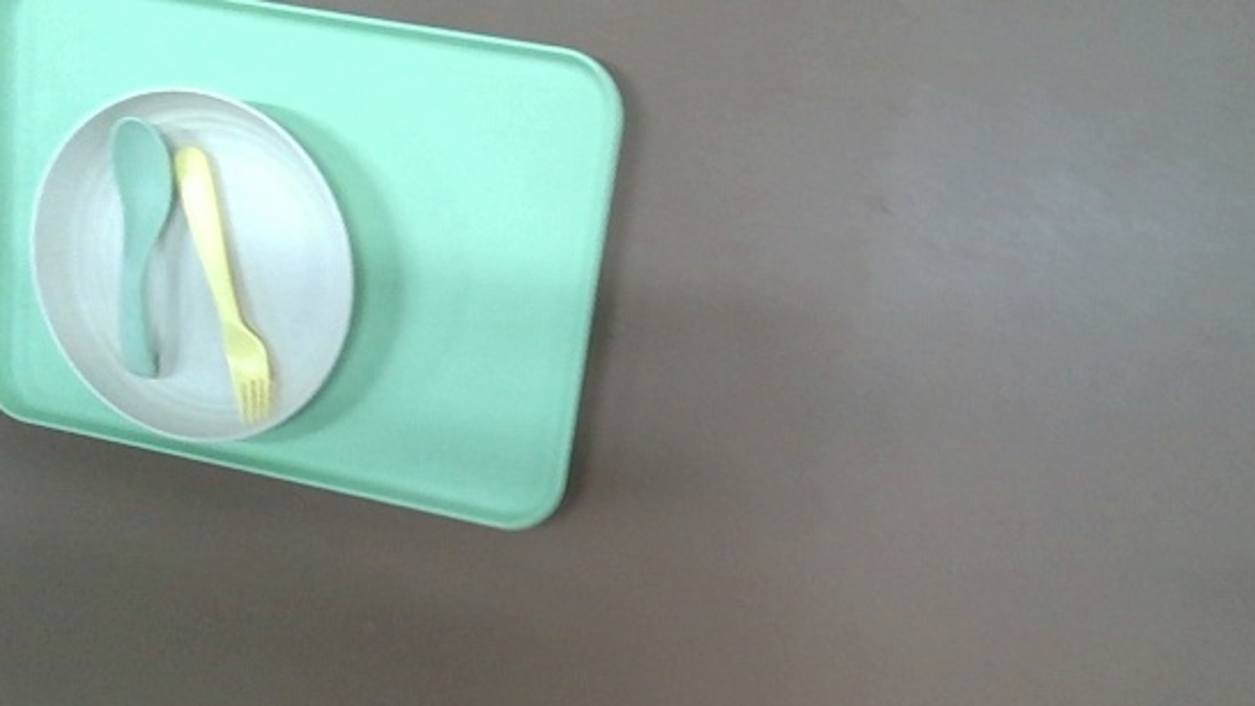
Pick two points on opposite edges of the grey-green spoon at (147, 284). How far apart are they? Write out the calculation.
Actual span ≈ 14.4 cm
Edges: (141, 120), (151, 375)
Apparent span = √((151 - 141)² + (375 - 120)²) = 255 px
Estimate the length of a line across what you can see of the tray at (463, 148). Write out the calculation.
Actual span ≈ 26.8 cm
Edges: (238, 466), (310, 10)
Apparent span = √((310 - 238)² + (466 - 10)²) = 462 px
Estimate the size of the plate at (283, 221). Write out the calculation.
Actual span ≈ 19.9 cm
Edges: (193, 90), (193, 440)
Apparent span = 440 - 90 = 350 px
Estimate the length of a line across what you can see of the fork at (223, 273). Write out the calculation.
Actual span ≈ 15.7 cm
Edges: (189, 148), (262, 416)
Apparent span = √((262 - 189)² + (416 - 148)²) = 278 px
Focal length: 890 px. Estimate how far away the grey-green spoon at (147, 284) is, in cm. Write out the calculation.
Distance = focal length · actual span / apparent span = 890 · 14.4 / 255 = 50.3 cm
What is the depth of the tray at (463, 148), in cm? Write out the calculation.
Distance = focal length · actual span / apparent span = 890 · 26.8 / 462 = 51.6 cm
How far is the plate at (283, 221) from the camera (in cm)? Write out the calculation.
Distance = focal length · actual span / apparent span = 890 · 19.9 / 350 = 50.6 cm
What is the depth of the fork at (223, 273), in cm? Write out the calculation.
Distance = focal length · actual span / apparent span = 890 · 15.7 / 278 = 50.3 cm
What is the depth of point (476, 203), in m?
0.491
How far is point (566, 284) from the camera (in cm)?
49.2
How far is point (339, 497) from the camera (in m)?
0.537
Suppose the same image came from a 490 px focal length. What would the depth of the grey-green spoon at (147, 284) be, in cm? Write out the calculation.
Distance = focal length · actual span / apparent span = 490 · 14.4 / 255 = 27.7 cm
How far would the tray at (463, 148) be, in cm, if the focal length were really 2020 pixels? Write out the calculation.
Distance = focal length · actual span / apparent span = 2020 · 26.8 / 462 = 117.2 cm
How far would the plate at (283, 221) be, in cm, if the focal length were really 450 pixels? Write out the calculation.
Distance = focal length · actual span / apparent span = 450 · 19.9 / 350 = 25.6 cm
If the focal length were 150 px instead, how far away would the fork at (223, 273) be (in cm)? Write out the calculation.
Distance = focal length · actual span / apparent span = 150 · 15.7 / 278 = 8.5 cm
